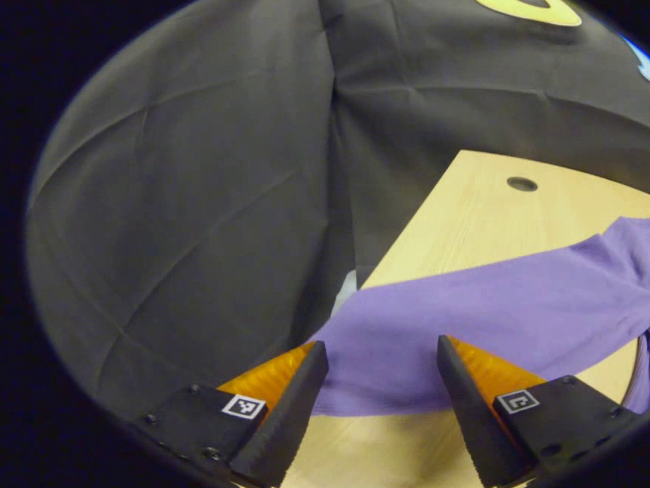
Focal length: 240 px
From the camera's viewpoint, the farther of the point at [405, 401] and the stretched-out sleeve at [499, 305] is the stretched-out sleeve at [499, 305].
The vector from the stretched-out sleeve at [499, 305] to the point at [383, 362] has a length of 11.0 centimetres.
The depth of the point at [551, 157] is 32.9 centimetres.
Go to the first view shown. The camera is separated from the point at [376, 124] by 64.0 centimetres.
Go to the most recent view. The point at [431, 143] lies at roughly 56.3 centimetres from the camera.
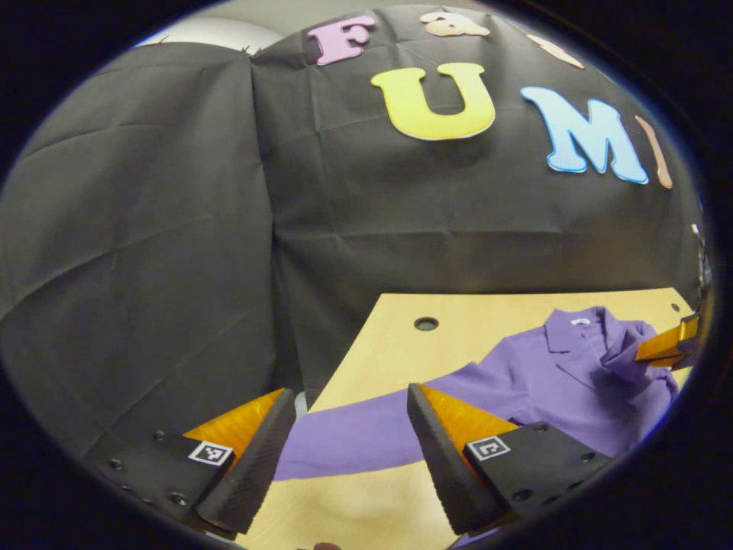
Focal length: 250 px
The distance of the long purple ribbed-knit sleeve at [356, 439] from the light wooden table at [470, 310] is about 44.2 centimetres.
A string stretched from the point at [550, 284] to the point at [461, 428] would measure 71.8 centimetres.
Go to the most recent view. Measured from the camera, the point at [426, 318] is 57.2 centimetres away.
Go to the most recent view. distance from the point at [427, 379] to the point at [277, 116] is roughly 103.5 centimetres
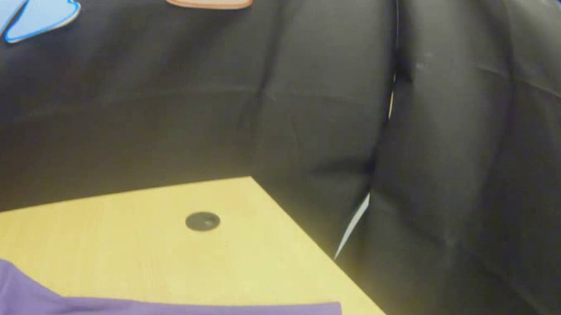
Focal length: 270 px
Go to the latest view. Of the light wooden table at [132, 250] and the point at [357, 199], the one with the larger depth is the point at [357, 199].
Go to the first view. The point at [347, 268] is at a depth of 96.4 centimetres.
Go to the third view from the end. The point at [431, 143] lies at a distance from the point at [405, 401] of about 67.1 centimetres.
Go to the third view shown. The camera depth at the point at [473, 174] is 40.7 centimetres.
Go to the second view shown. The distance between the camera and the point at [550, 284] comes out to 58.4 centimetres.
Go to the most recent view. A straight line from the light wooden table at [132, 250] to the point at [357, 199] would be 55.3 centimetres long.
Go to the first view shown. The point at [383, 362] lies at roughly 14.6 centimetres from the camera.
